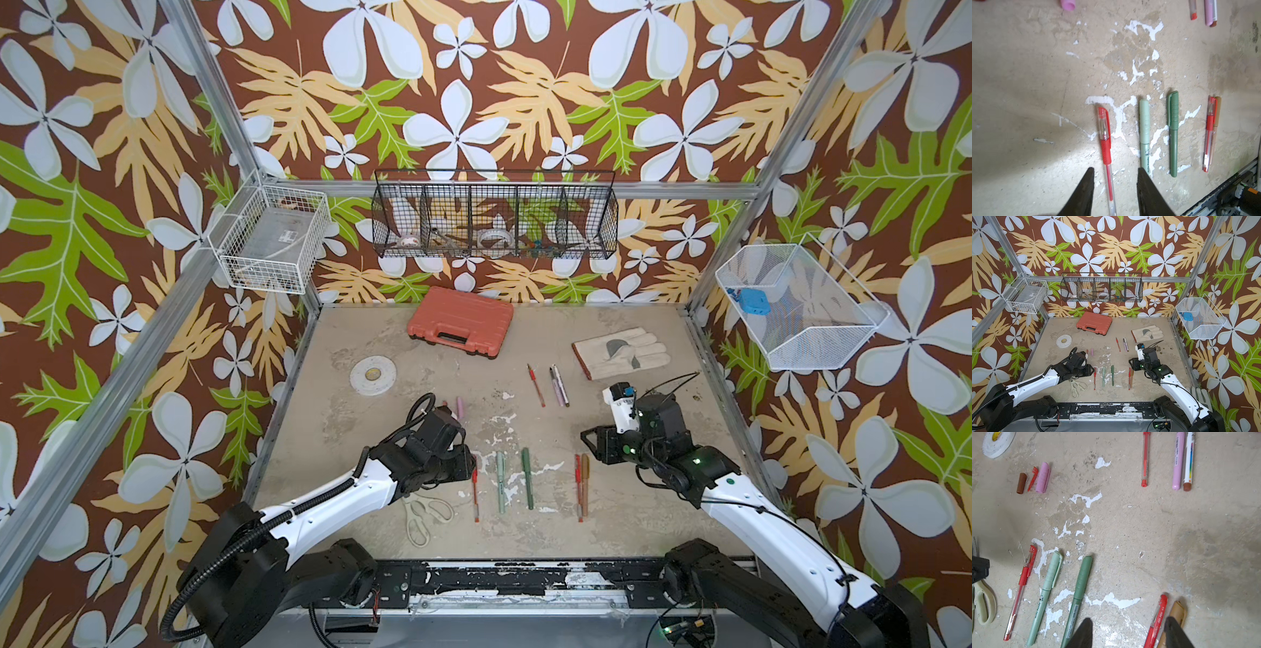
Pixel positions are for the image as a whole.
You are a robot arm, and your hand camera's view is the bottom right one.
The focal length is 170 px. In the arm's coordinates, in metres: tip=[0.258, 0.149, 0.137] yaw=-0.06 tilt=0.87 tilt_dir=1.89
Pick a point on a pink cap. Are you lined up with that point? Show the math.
Pink cap: at (1043, 477)
Spot straight below the gripper: (1164, 609)
Error right in the image ~ -0.215 m
Error up in the image ~ 0.213 m
Image right, in the arm's axes = (cos(yaw), sin(yaw)) = (cos(-0.06), sin(-0.06)) = (0.998, -0.060)
Image up, in the arm's axes = (-sin(yaw), cos(yaw)) = (0.060, 0.998)
Move = error right * image right + error up * image up = -0.215 * (0.998, -0.060) + 0.213 * (0.060, 0.998) = (-0.202, 0.225) m
Target = tip + move = (0.258, 0.149) + (-0.202, 0.225) = (0.056, 0.374) m
Distance to move = sqrt((-0.202)**2 + 0.225**2) = 0.302 m
Lined up (within 0.02 m)? 0.302 >= 0.02, so no
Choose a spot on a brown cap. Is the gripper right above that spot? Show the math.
Brown cap: at (1021, 483)
Spot straight below the gripper: (1164, 609)
Error right in the image ~ -0.283 m
Error up in the image ~ 0.221 m
Image right, in the arm's axes = (cos(yaw), sin(yaw)) = (cos(-0.06), sin(-0.06)) = (0.998, -0.060)
Image up, in the arm's axes = (-sin(yaw), cos(yaw)) = (0.060, 0.998)
Move = error right * image right + error up * image up = -0.283 * (0.998, -0.060) + 0.221 * (0.060, 0.998) = (-0.269, 0.238) m
Target = tip + move = (0.258, 0.149) + (-0.269, 0.238) = (-0.011, 0.387) m
Distance to move = sqrt((-0.269)**2 + 0.238**2) = 0.359 m
Lined up (within 0.02 m)? 0.359 >= 0.02, so no
